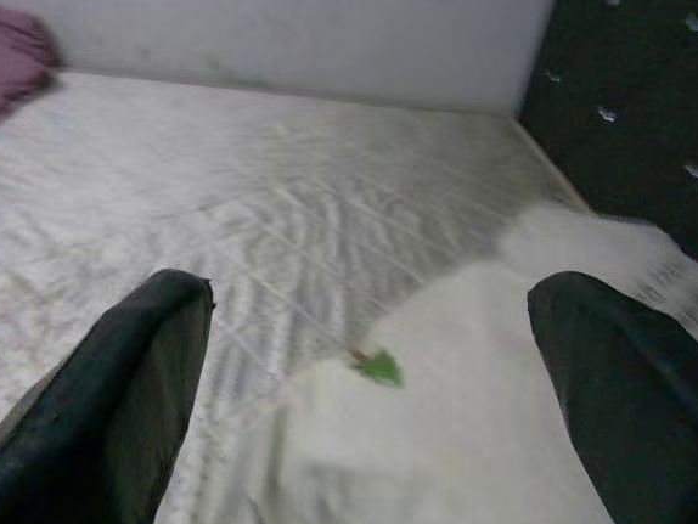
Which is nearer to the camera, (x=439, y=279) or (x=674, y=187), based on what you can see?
(x=439, y=279)

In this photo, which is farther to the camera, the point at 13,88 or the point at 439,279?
the point at 13,88

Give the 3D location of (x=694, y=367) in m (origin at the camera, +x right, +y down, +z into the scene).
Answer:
(0.047, 0.014, 0.068)

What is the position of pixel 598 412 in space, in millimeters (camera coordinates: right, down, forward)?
(41, 25, 82)

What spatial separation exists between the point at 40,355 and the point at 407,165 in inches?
29.40

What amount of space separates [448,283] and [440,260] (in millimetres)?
273

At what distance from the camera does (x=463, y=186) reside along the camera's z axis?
986 mm

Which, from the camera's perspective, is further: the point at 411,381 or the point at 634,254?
the point at 634,254

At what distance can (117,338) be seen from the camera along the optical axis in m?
0.067

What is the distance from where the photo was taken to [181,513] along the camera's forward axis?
427 mm

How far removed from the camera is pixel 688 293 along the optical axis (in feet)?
1.687

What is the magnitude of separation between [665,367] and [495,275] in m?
0.447

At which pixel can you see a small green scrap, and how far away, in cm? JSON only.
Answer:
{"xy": [377, 366], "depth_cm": 41.5}

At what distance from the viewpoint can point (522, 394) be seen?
1.259 feet

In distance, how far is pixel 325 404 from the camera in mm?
394

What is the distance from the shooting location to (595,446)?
83mm

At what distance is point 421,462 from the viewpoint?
35.3 cm

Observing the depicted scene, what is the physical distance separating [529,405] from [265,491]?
21.8 cm
